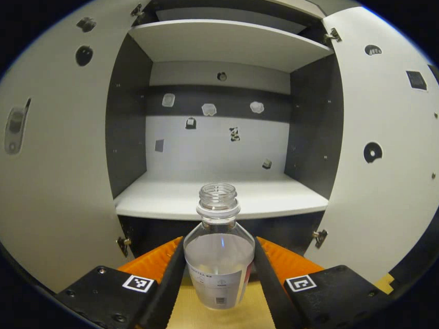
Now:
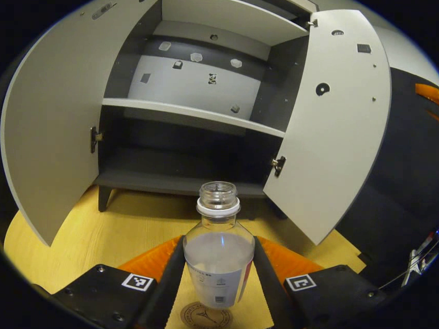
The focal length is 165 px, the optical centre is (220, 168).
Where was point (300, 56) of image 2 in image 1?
[333, 90]
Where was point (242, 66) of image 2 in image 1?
[265, 110]
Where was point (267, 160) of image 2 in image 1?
[307, 233]
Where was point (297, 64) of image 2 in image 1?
[331, 104]
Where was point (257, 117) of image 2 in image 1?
[292, 173]
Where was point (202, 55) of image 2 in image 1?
[215, 105]
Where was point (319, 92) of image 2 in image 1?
[368, 157]
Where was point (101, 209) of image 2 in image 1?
hidden
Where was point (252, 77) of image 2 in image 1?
[279, 120]
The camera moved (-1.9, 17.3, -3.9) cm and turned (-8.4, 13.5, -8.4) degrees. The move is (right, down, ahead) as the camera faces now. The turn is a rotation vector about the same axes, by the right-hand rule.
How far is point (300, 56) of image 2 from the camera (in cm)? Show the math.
Same point in image 1: (333, 90)
Lens distortion: too large to triangulate
Estimated depth ≈ 34.6 cm
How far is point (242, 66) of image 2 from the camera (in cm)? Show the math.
Same point in image 1: (265, 110)
Lens distortion: too large to triangulate
Estimated depth ≈ 51.7 cm
